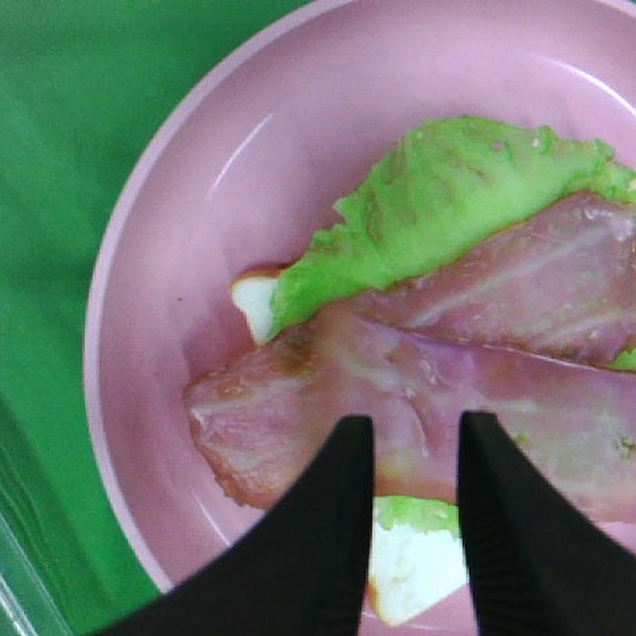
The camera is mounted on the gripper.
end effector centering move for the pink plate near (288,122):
left: 3.4 centimetres / up: 5.1 centimetres
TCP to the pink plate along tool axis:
8.7 centimetres
